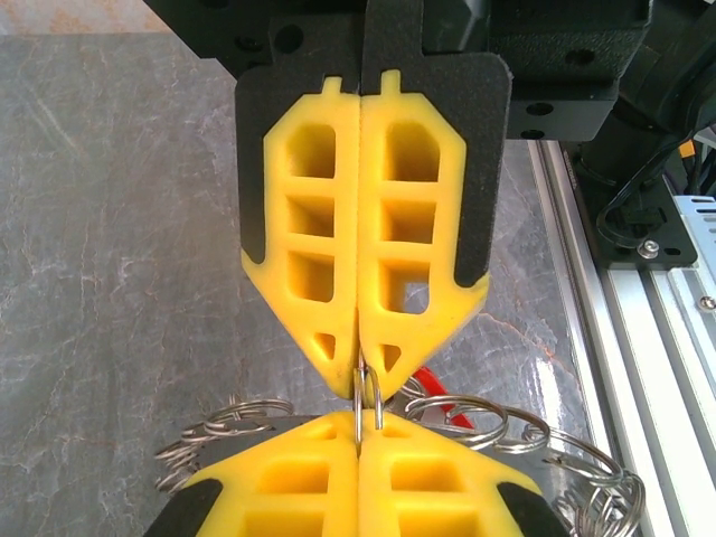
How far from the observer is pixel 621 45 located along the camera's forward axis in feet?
0.299

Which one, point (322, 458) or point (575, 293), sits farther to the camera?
point (575, 293)

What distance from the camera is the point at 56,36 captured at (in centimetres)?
55.5

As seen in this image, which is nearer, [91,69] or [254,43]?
[254,43]

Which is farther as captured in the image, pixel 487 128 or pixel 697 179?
pixel 697 179

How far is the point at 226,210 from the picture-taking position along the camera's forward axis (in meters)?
0.374

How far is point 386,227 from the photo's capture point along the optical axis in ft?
0.282

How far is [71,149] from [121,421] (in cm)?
29.4

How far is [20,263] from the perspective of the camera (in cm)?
35.5

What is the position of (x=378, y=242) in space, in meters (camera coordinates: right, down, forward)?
(0.005, -0.005, 0.084)

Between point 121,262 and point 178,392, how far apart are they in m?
0.127

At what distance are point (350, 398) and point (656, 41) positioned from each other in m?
0.292

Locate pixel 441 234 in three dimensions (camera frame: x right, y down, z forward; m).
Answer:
(0.016, -0.006, 0.080)

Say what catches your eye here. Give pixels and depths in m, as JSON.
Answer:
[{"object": "rail", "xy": [649, 336], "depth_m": 0.293}]

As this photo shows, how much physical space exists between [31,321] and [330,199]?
1.111ft

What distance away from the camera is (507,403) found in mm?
273

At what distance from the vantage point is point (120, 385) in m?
0.293

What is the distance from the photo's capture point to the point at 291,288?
0.303 feet
